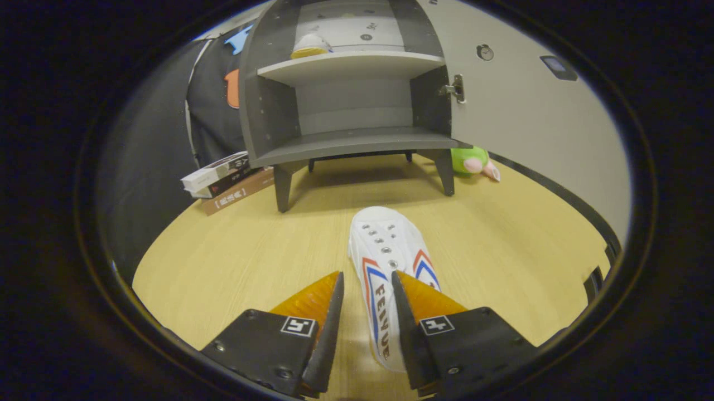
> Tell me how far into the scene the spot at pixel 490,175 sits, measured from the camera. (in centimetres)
Looks like 41.7 cm.
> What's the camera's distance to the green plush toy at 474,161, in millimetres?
Estimated at 383 mm.
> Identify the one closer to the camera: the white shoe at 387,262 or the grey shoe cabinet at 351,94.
The white shoe.
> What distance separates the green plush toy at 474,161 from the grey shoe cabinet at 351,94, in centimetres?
It comes to 38.6 cm.
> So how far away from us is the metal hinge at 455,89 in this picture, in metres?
I'd say 0.210 m.
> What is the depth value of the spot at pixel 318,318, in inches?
The depth is 3.2 in.
